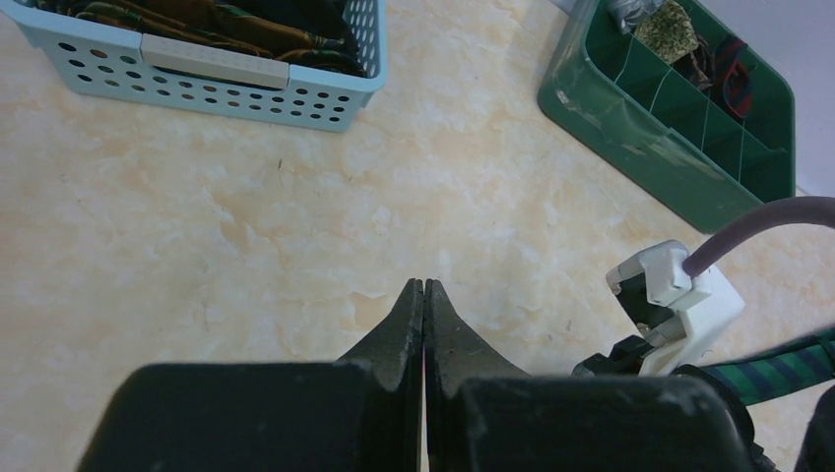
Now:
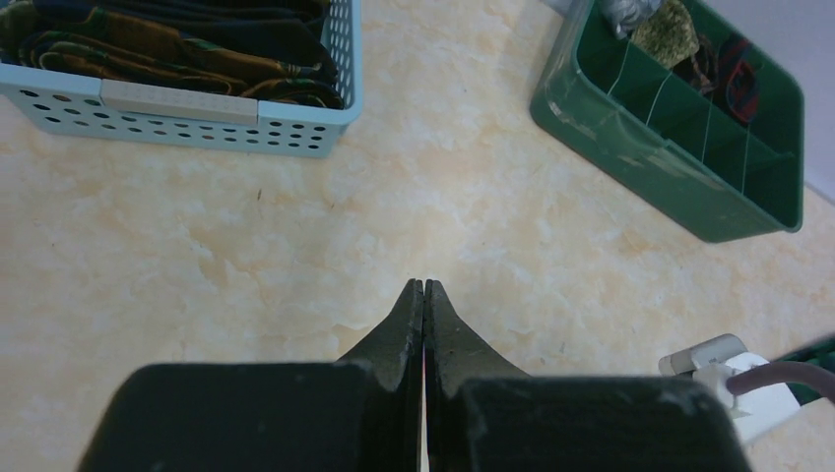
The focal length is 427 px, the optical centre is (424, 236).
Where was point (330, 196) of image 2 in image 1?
[347, 169]
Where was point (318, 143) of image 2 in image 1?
[339, 115]
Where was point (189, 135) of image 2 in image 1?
[215, 100]
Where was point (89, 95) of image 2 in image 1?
[128, 49]
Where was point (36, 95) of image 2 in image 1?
[74, 49]
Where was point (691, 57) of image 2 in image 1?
[691, 54]
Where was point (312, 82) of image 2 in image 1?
[337, 53]
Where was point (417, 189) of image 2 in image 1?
[430, 167]
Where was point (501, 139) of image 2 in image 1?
[510, 125]
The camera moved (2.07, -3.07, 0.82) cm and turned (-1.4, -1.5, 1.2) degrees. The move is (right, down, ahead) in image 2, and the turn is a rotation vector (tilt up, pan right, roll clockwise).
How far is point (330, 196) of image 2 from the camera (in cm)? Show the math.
Match in image 1: (347, 169)
Lens distortion: small
Without the rotation = (347, 169) rotated by (1.4, 1.5, -1.2) degrees = (357, 160)
Disparity in y = 160 - 196 = -36 px
Pixels from centre = 160 - 236 = -76 px
Depth = (focal length * move down - pixels from centre * move ahead) / disparity = (427 * (-3.07) - (-76) * 0.82) / (-36) = (-1310.89 - (-62.32)) / (-36) = -1248.57 / (-36) = 34.7 cm
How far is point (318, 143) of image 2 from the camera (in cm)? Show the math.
Match in image 1: (339, 115)
Lens distortion: small
Without the rotation = (339, 115) rotated by (1.4, 1.5, -1.2) degrees = (347, 106)
Disparity in y = 106 - 143 = -37 px
Pixels from centre = 106 - 236 = -130 px
Depth = (focal length * move down - pixels from centre * move ahead) / disparity = (427 * (-3.07) - (-130) * 0.82) / (-37) = (-1310.89 - (-106.6)) / (-37) = -1204.29 / (-37) = 32.5 cm
